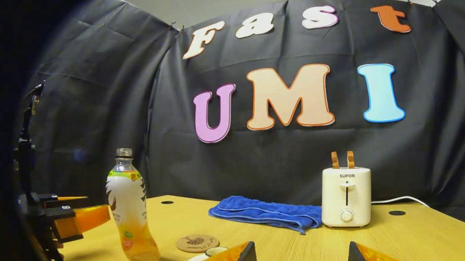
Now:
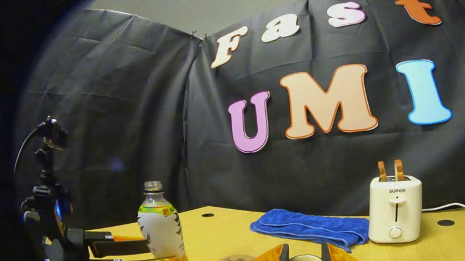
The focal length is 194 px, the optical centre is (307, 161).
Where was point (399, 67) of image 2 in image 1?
[360, 69]
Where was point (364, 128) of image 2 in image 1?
[321, 123]
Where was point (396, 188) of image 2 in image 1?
[346, 173]
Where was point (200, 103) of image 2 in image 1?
[167, 92]
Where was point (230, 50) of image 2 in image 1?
[204, 43]
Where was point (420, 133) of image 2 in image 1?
[374, 130]
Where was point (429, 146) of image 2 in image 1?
[382, 142]
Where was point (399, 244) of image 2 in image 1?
[351, 228]
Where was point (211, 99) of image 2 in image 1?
[179, 89]
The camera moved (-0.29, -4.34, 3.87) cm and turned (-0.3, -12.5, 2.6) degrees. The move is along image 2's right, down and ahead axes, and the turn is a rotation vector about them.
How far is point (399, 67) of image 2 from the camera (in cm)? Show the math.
Same point in image 1: (360, 69)
Lens distortion: too large to triangulate
Depth: about 65.5 cm
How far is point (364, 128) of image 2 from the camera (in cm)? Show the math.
Same point in image 1: (321, 123)
Lens distortion: too large to triangulate
Depth: about 72.7 cm
